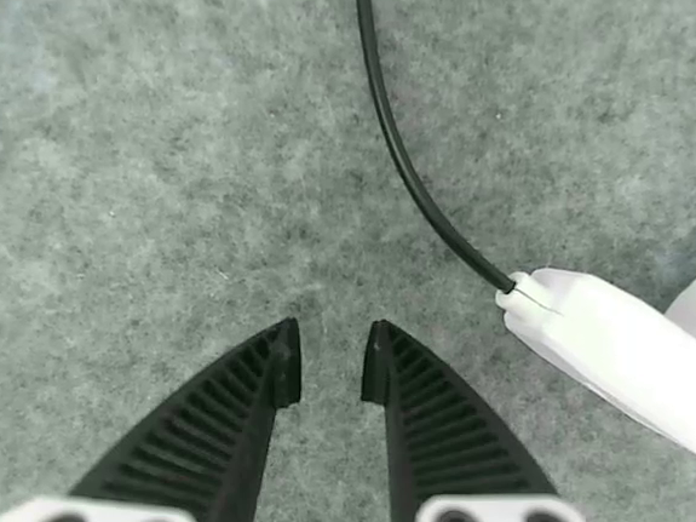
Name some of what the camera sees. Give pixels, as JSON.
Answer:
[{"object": "black cord", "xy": [395, 141]}]

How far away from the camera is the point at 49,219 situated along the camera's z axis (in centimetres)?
13.6

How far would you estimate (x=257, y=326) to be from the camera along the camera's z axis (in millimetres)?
142

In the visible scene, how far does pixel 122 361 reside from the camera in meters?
0.140

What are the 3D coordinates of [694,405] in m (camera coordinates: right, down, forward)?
(0.076, 0.032, 0.122)

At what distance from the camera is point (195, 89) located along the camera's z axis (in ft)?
0.450

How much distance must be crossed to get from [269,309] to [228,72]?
0.201ft

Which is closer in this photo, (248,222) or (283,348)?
(283,348)

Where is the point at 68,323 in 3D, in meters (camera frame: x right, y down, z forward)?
(-0.070, 0.016, 0.138)

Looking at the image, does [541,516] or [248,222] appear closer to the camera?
[541,516]

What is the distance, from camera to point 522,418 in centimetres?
15.0

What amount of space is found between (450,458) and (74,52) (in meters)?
0.126

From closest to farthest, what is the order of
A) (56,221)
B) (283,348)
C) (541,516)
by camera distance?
1. (541,516)
2. (283,348)
3. (56,221)

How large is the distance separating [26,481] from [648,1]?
20.5cm

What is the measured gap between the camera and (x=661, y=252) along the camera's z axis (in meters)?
0.151

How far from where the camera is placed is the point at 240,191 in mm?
140

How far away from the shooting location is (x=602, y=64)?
5.75 inches

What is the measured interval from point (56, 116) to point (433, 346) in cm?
11.2
